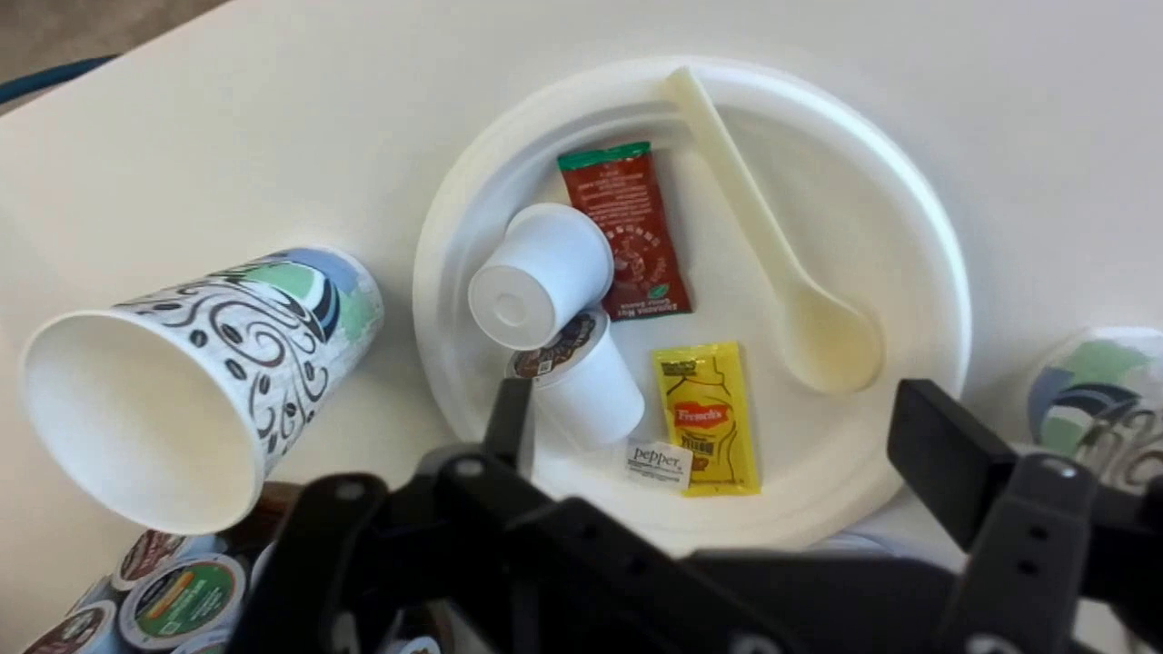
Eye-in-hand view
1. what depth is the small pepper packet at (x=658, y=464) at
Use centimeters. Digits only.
32.1
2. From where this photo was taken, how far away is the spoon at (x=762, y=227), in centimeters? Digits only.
25.7
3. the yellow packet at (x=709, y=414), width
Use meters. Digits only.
0.038
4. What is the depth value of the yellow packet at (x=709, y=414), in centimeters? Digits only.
30.5
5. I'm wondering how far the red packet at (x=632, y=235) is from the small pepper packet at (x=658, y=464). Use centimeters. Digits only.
11.5
